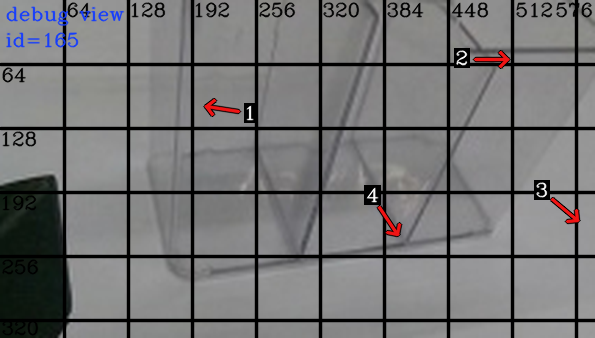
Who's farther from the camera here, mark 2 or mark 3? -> Probably mark 3.
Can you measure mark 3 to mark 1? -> 16.2 cm
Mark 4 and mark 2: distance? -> 7.3 cm
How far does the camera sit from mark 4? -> 21.1 cm, roughly.
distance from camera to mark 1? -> I'd say 15.6 cm.
